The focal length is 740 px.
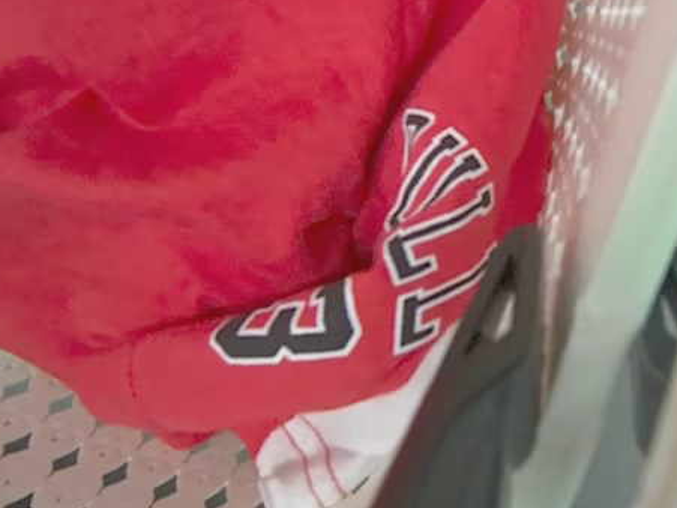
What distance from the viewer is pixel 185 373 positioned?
6.47 inches

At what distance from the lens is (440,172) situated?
5.69 inches

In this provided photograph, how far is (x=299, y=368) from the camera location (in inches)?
6.11

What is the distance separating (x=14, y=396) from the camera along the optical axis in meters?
0.22

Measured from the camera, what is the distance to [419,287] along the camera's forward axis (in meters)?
0.15

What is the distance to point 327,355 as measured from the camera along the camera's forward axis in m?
0.15

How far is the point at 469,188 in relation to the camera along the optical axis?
145mm
